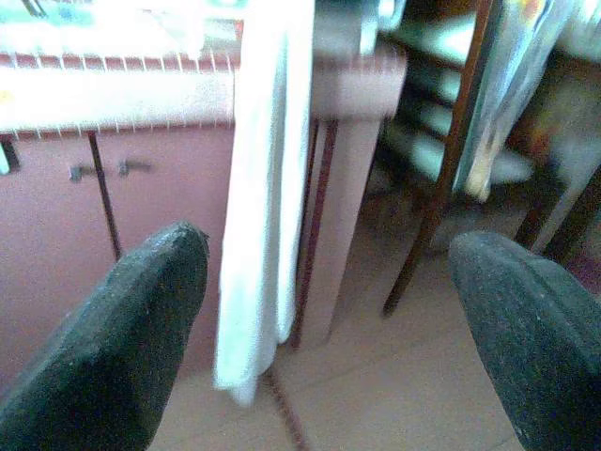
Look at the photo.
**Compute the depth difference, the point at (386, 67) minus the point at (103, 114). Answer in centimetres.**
roughly 13.3 centimeters

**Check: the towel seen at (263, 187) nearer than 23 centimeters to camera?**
no

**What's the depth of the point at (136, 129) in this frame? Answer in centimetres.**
roughly 47.1 centimeters

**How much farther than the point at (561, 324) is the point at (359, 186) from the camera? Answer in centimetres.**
roughly 67.0 centimeters

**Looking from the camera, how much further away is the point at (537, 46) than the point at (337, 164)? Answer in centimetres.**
roughly 13.0 centimeters

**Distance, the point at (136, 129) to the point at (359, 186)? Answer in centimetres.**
roughly 41.9 centimeters

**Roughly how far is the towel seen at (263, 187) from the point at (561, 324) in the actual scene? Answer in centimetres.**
roughly 48.4 centimeters

